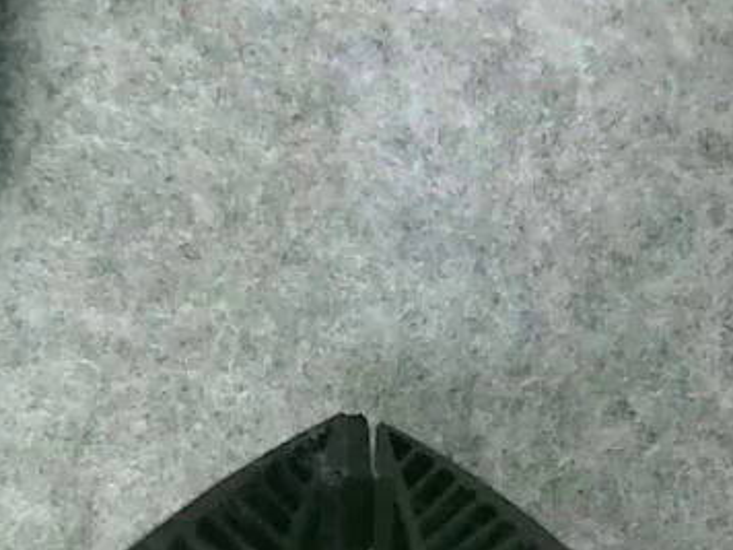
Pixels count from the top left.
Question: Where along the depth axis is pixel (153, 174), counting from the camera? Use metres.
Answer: Around 0.144 m.

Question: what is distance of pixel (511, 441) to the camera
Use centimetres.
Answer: Roughly 13.7 cm.

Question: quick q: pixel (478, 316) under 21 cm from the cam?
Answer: yep

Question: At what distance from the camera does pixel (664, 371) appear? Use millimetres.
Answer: I'd estimate 138 mm.

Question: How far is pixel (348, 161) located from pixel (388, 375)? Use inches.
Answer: approx 1.3 in

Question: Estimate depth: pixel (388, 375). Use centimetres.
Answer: It's roughly 13.9 cm from the lens.

